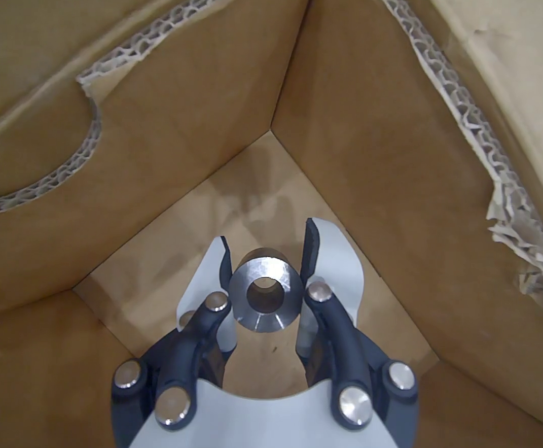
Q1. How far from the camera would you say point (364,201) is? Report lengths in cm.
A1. The camera is 16.9 cm from point (364,201).

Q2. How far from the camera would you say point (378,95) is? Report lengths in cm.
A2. The camera is 9.7 cm from point (378,95).

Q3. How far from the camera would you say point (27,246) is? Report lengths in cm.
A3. The camera is 10.2 cm from point (27,246).

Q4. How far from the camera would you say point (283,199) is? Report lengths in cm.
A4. The camera is 22.1 cm from point (283,199).

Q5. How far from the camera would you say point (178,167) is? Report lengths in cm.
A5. The camera is 15.1 cm from point (178,167).

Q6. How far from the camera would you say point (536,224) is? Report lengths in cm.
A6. The camera is 8.0 cm from point (536,224).

